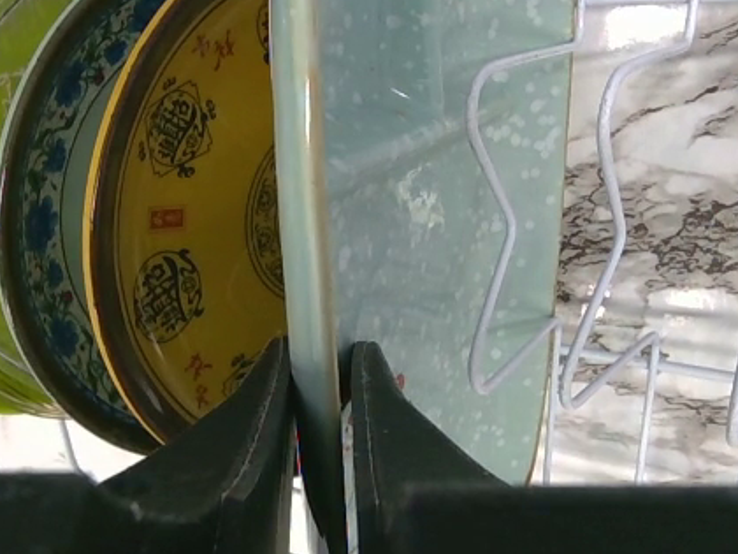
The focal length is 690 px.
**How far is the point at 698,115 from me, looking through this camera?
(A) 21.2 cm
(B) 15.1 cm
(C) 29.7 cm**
(A)

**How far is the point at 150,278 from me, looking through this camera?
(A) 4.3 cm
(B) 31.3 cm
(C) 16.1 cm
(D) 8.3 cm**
(C)

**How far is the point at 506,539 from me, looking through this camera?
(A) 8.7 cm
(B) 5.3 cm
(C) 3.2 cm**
(C)

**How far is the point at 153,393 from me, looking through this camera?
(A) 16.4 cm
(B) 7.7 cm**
(A)

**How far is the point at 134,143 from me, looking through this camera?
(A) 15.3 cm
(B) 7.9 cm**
(A)

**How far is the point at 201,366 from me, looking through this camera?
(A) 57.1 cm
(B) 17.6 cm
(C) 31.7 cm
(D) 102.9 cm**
(B)

